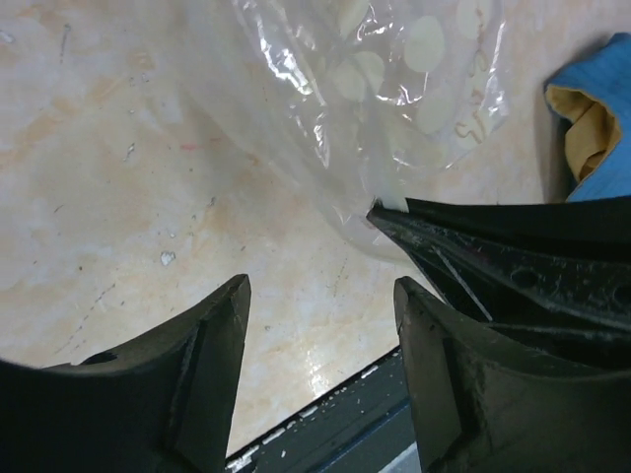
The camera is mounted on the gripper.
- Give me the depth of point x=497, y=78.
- 0.345 m.
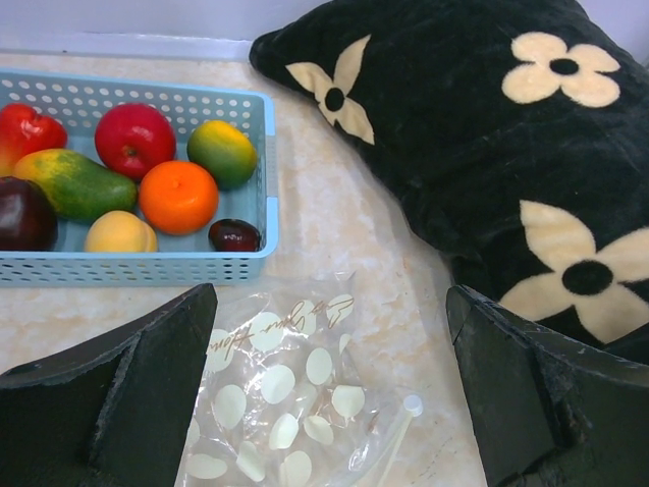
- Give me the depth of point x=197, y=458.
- 0.277 m.
